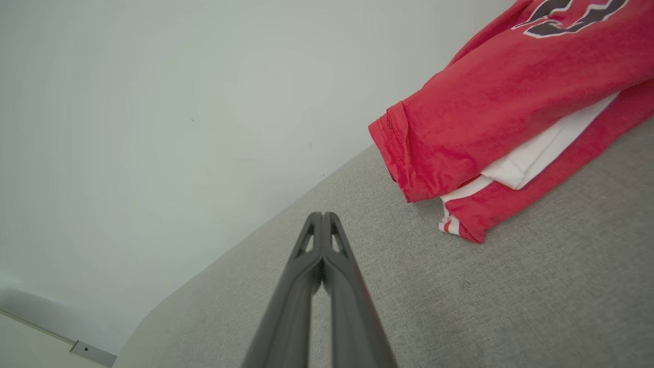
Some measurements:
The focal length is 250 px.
distance camera to point (x=235, y=323) (centimeters): 30.6
depth at point (x=441, y=178) (centimeters): 19.0
estimated depth of point (x=574, y=153) (centimeters): 16.6
